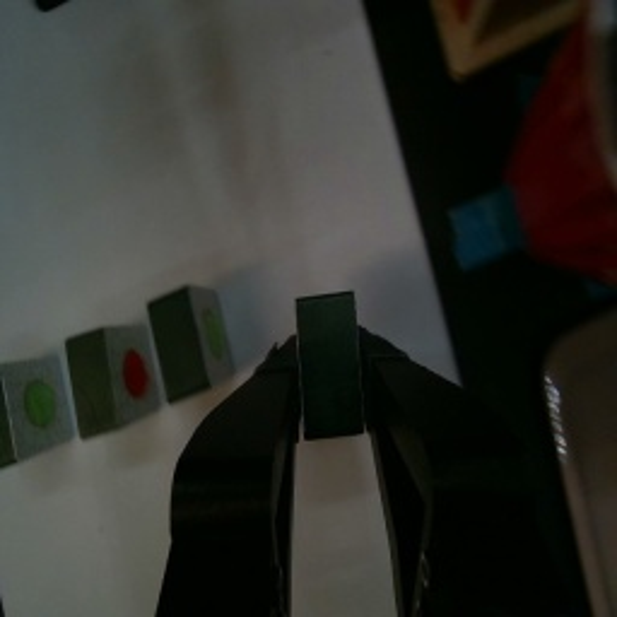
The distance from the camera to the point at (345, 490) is 0.196 m.
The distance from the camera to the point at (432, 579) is 0.079 m.
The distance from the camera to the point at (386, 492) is 0.110 m.
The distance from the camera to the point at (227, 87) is 0.210 m.
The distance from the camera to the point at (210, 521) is 0.070 m.
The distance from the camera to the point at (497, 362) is 0.188 m.
